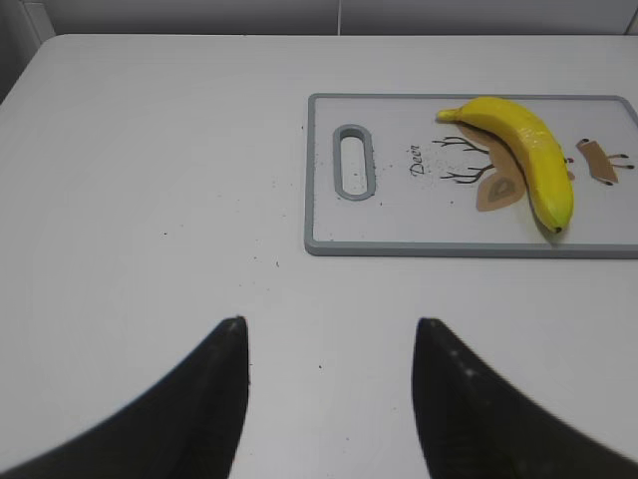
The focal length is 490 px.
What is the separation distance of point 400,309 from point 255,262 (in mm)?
127

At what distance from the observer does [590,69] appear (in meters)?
0.614

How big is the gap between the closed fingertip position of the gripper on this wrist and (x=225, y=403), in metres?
0.031

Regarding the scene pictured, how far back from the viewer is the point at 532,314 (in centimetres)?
39.0

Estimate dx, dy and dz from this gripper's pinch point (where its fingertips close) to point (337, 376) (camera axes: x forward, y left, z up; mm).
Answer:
(235, -9, -78)

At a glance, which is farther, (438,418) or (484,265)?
(484,265)

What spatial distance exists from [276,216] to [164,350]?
153 millimetres

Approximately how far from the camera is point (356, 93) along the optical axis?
22.28 inches

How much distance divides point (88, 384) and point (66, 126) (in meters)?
0.306

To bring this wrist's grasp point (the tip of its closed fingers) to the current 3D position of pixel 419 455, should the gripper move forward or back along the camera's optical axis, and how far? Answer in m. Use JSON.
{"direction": "forward", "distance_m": 0.201}

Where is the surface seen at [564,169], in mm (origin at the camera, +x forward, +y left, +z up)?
(447, -220, 50)

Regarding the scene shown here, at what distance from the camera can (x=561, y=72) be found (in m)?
0.610

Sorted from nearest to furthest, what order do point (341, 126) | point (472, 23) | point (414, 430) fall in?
point (414, 430) < point (341, 126) < point (472, 23)

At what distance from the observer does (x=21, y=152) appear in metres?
0.504

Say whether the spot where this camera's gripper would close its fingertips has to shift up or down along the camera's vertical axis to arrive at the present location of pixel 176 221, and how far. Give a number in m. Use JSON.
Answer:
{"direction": "up", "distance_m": 0.035}

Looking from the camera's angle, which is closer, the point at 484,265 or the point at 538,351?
the point at 538,351

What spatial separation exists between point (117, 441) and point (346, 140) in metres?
0.471

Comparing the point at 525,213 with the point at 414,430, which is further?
the point at 525,213

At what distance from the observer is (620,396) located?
1.143ft

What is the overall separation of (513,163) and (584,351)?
0.199 meters

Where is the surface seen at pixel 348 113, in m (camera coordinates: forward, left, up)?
(0.546, -0.030, 0.124)

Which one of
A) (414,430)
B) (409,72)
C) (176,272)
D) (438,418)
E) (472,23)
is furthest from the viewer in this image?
(472,23)

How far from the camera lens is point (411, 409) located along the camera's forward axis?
13.40 inches

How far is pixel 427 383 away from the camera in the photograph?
0.348 ft

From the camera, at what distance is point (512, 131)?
485 mm

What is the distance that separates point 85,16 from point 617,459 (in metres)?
0.791

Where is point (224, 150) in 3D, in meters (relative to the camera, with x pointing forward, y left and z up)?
(0.511, 0.101, 0.077)
